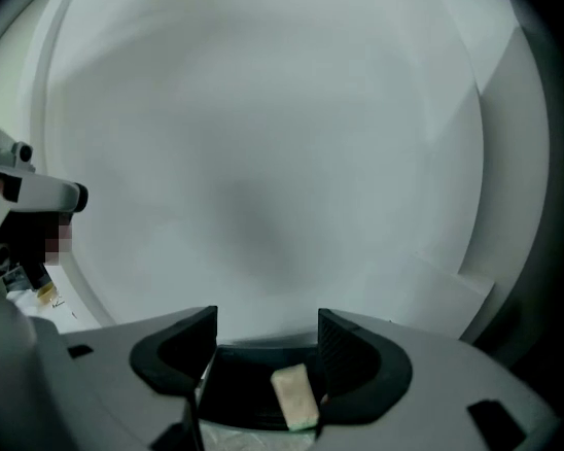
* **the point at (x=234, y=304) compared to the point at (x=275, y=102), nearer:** the point at (x=275, y=102)
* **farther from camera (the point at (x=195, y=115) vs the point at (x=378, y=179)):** the point at (x=378, y=179)
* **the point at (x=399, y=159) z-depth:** 296 mm
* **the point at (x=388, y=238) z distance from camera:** 349 mm
